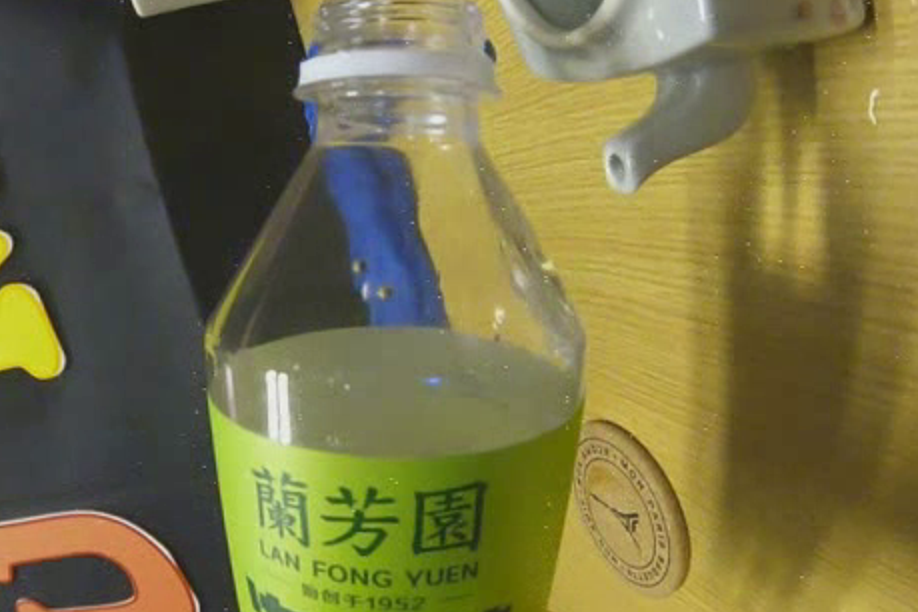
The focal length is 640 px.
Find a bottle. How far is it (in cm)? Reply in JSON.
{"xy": [393, 469], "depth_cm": 7.9}
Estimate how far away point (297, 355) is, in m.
0.082
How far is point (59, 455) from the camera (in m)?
0.658
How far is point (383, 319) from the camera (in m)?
0.081
